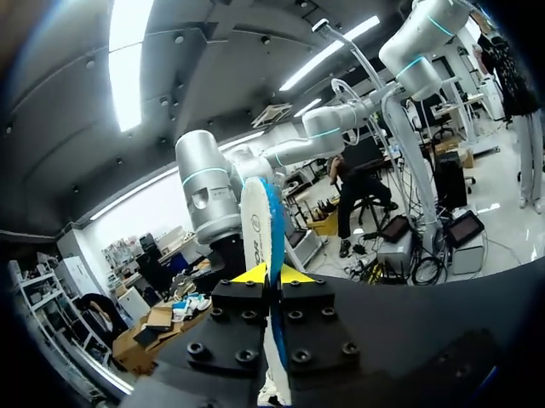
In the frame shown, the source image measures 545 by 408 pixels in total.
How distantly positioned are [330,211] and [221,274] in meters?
2.340

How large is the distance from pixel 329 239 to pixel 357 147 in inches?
49.51

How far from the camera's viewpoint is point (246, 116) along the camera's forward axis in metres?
5.309

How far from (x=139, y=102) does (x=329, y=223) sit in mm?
2682

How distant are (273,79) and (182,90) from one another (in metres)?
2.718

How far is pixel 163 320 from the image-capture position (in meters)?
0.976

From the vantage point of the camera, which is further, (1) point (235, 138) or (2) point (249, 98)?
(1) point (235, 138)

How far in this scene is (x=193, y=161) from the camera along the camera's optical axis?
0.313 m

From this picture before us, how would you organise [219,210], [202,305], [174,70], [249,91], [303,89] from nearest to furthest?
[219,210], [202,305], [174,70], [249,91], [303,89]

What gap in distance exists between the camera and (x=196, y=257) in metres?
4.079

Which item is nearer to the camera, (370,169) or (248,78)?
(370,169)

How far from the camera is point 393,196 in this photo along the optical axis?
7.350 feet

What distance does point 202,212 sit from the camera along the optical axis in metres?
0.288

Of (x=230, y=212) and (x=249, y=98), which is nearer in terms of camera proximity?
(x=230, y=212)

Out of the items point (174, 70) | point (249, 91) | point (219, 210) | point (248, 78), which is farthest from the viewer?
point (249, 91)

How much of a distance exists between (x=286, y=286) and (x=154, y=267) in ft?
11.512

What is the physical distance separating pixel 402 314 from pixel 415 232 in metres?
1.051

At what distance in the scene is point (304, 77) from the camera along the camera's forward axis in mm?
4053

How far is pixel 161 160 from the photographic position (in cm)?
381.4

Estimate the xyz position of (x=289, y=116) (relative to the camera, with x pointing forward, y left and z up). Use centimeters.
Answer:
(571.6, -50.8, 287.9)

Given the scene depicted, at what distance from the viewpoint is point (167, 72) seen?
1920 millimetres

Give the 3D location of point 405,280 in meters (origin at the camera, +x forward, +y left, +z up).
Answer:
(0.871, -0.874, -0.537)

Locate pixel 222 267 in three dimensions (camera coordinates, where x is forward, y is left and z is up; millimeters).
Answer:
(263, 82, -108)
